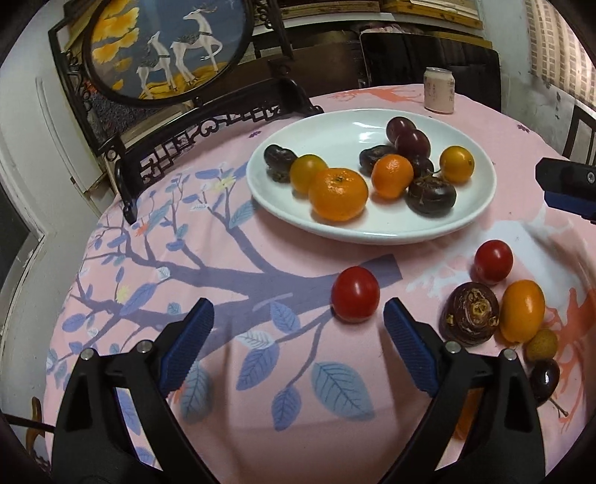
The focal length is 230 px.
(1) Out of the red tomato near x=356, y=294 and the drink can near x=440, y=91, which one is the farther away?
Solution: drink can
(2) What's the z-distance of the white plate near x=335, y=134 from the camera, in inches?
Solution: 11.4
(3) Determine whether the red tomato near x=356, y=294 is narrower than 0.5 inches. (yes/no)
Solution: no
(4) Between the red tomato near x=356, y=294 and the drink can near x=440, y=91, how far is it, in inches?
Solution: 16.7
